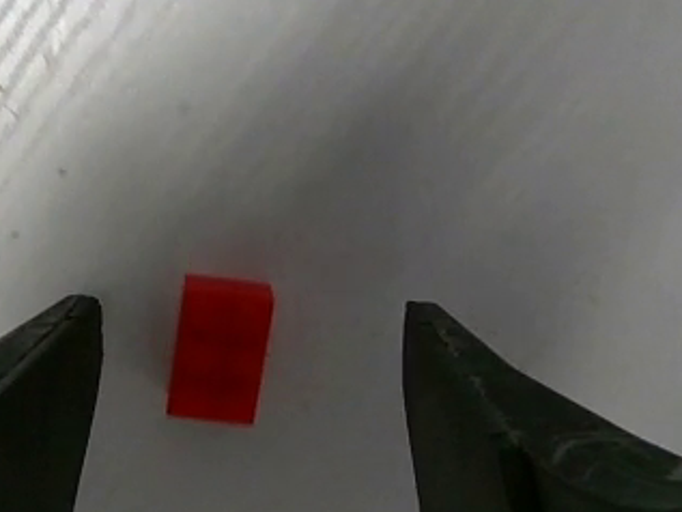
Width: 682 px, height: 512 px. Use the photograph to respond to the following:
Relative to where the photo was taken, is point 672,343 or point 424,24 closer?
point 424,24

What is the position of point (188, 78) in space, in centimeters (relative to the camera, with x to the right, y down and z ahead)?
(-2.6, -3.0, 14.2)

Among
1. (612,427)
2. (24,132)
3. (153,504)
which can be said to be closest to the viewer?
(612,427)

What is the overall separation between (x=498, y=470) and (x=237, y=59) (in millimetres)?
87

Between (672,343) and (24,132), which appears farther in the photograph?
(672,343)

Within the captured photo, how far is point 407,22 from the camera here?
14.6cm

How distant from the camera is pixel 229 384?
0.493 feet

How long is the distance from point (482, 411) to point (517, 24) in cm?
8.1

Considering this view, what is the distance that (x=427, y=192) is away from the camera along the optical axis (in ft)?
0.51

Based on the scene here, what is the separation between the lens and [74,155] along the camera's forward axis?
14.2cm

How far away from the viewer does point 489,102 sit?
0.498ft

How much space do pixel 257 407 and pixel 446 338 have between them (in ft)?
0.17

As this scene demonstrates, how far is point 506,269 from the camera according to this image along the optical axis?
161 millimetres

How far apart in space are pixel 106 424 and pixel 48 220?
4.0 cm

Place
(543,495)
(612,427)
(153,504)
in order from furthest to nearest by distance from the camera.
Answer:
(153,504)
(612,427)
(543,495)

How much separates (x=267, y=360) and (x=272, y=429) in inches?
0.56

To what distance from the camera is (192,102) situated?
0.470 feet

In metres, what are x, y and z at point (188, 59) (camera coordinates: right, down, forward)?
(-0.026, -0.034, 0.141)

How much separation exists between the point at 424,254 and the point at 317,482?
0.163ft

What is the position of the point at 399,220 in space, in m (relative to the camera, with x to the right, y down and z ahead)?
(0.010, -0.007, 0.155)

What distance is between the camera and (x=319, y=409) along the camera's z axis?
0.535 feet

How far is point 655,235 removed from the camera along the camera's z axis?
0.16m

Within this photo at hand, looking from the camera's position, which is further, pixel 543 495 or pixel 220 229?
pixel 220 229
